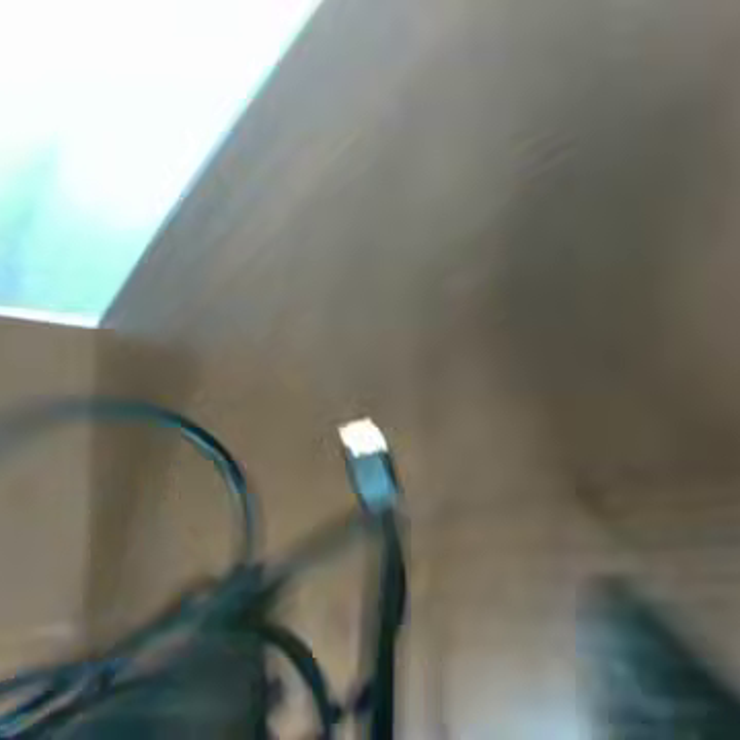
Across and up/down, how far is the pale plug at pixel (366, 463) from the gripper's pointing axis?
left: 1.6 inches, down: 4.9 inches

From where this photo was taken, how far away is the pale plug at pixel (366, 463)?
14.1 inches

